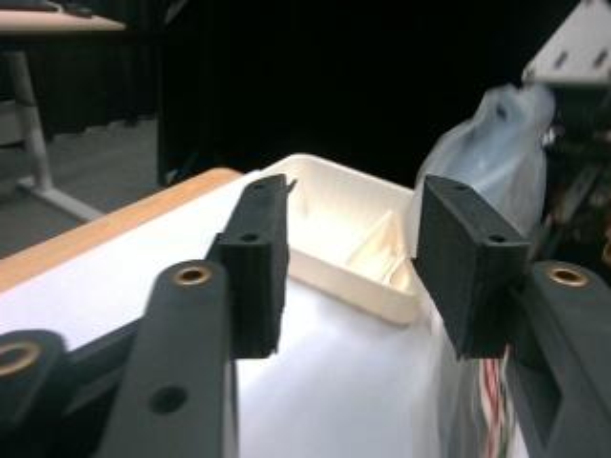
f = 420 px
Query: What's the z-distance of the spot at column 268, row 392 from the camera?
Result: around 34.5 cm
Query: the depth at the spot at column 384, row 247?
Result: around 52.4 cm
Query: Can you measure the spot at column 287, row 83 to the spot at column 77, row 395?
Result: around 123.4 cm
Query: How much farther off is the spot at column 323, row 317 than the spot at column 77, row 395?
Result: around 36.5 cm
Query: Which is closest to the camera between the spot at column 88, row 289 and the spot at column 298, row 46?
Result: the spot at column 88, row 289
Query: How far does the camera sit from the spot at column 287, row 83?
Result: around 121.3 cm
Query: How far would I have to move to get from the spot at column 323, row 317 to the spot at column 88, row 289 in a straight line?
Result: around 23.6 cm
